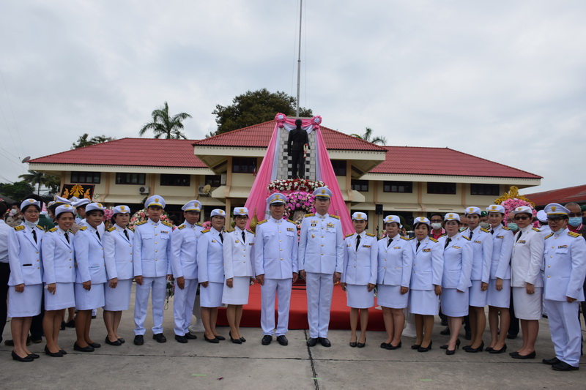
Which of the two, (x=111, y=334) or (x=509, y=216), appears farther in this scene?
(x=509, y=216)

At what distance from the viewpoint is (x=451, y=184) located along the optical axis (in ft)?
77.2

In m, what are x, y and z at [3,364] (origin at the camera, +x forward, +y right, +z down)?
(4.14, -2.89, 1.70)

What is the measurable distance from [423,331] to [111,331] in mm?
3854

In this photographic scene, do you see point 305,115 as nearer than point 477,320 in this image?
No

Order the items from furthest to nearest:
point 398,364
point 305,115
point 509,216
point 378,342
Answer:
point 305,115 → point 509,216 → point 378,342 → point 398,364

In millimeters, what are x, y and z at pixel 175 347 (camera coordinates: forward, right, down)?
(4918, -1394, 1807)

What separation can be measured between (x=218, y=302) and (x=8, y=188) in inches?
2023

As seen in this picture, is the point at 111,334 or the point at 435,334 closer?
the point at 111,334

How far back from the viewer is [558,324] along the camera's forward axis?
4.49 metres

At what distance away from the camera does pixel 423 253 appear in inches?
198

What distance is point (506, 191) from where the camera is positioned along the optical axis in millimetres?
23438

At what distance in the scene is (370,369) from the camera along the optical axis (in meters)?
4.26

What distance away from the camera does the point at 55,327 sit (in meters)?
4.56

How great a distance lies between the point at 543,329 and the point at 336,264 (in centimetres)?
379

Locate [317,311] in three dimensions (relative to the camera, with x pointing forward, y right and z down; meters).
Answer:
(5.11, 0.30, 1.44)

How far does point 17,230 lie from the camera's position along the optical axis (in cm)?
432

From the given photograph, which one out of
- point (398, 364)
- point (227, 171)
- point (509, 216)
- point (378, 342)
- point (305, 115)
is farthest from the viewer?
point (305, 115)

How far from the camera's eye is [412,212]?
2358 centimetres

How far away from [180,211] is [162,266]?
18484 mm

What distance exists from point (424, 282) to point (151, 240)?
338 cm

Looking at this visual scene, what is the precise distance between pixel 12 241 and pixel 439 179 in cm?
2129

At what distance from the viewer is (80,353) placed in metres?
4.57
